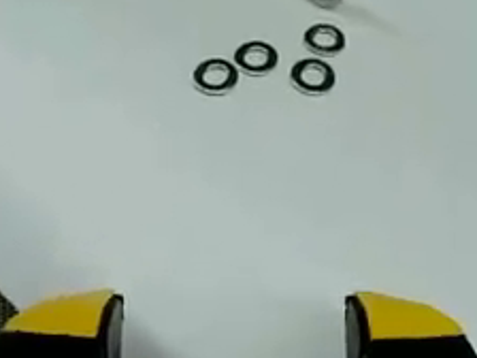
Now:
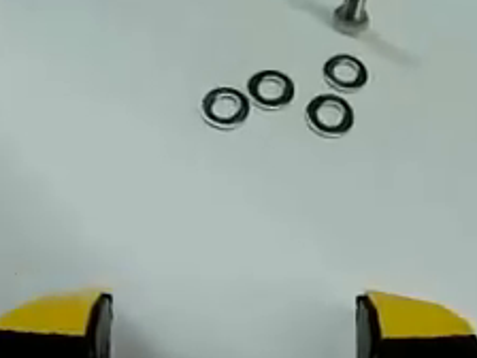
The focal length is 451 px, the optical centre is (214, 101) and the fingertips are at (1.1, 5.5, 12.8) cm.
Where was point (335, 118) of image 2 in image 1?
[318, 78]
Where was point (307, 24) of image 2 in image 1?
out of view
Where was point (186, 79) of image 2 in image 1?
[176, 56]
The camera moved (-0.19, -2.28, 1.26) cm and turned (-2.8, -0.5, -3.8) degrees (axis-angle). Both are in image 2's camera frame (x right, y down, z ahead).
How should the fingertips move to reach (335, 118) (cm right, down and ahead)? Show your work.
In image 1: (318, 78)
Lens distortion: small
With the camera's turn undone = (318, 78) rotated by (2.8, 0.5, 3.8) degrees = (325, 63)
Parallax in y = 63 − 118 = -55 px
Pixels from centre = 63 − 101 = -38 px
Depth = (focal length × move down − pixels from centre × move ahead) / parallax = (451 × (-2.28) − (-38) × 1.26) / (-55) = (-1028.28 − (-47.88)) / (-55) = -980.4 / (-55) = 17.8 cm
Right of the camera = (x − centre x) × depth / focal length = (335 − 214) × 17.8 / 451 = 4.8 cm
Down from the camera = (y − centre y) × depth / focal length = (118 − 101) × 17.8 / 451 = 0.7 cm
From the fingertips = (right, down, depth) − fingertips = (4.8, 0.7, 17.8) − (1.1, 5.5, 12.8) = (3.7, -4.8, 5.0) cm
Between the fingers? no
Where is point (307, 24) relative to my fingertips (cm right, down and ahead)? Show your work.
In image 1: out of view, so can't triangulate
Depth by eye ≈ 20.9 cm
Right of the camera ≈ 4.4 cm
Down from the camera ≈ -3.7 cm
From the fingertips = (right, down, depth) − fingertips = (4.4, -3.7, 20.9) − (1.1, 5.5, 12.8) = (3.3, -9.2, 8.1) cm
Between the fingers? no
